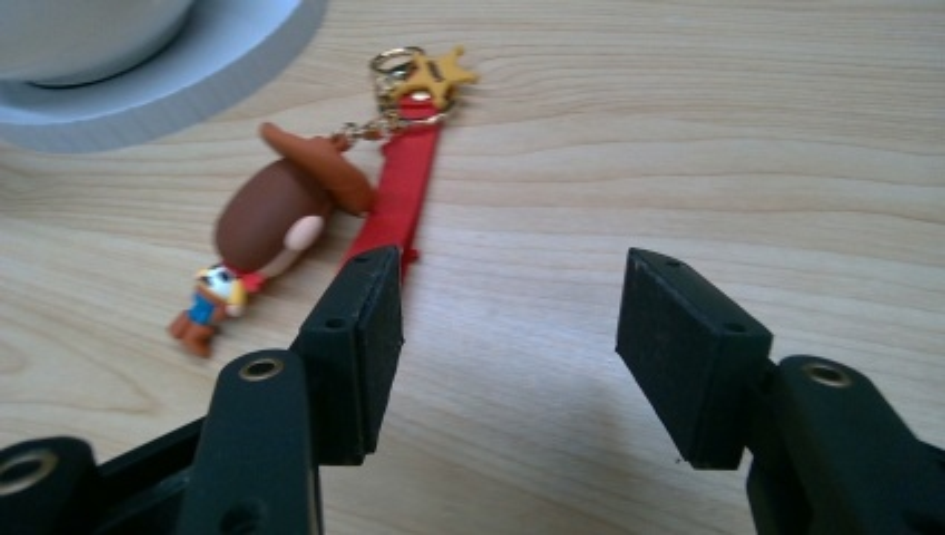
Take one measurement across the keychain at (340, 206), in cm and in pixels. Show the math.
Real size ≈ 4.6 cm
Opposite edges: (262, 171), (410, 239)
Size in the image = √((410 - 262)² + (239 - 171)²) = 163 px
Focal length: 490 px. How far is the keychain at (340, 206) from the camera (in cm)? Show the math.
Depth = focal length × real size / size in the image = 490 × 4.6 / 163 = 13.8 cm
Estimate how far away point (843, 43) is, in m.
0.180
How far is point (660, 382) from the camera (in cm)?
8.4
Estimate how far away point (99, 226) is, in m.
0.170
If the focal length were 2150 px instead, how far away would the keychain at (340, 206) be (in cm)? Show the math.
Depth = focal length × real size / size in the image = 2150 × 4.6 / 163 = 60.7 cm
